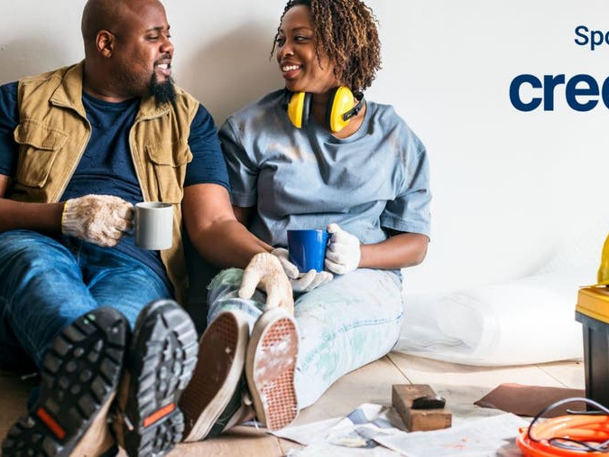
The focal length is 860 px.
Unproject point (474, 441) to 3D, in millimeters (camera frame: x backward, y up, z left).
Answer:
(-1716, -429, -342)

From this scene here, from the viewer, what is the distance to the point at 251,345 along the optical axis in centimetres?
162

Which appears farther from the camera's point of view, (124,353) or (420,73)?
(420,73)

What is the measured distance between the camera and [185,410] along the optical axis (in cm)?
167

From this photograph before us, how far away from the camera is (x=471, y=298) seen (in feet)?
8.09

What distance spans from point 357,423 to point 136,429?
2.04 feet

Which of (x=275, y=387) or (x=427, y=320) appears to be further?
(x=427, y=320)

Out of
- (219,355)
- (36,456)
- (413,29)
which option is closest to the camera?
(36,456)

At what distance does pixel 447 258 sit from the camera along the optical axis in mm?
2835

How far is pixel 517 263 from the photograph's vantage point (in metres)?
2.86

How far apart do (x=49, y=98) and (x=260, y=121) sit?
23.0 inches

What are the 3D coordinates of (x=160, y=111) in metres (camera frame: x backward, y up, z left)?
(-2.36, 0.32, 0.39)

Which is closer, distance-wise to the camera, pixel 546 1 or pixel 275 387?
pixel 275 387

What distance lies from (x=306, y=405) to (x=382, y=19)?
133 centimetres

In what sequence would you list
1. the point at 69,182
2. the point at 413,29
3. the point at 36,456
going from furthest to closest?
1. the point at 413,29
2. the point at 69,182
3. the point at 36,456

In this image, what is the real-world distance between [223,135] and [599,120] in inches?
50.5

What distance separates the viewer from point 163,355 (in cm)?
135

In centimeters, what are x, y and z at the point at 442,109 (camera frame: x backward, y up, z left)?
(-278, 39, -45)

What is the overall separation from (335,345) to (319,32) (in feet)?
3.02

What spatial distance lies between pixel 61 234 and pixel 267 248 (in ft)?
1.67

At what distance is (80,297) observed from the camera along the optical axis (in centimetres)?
168

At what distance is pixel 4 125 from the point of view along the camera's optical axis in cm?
227

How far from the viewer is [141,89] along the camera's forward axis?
2349 millimetres
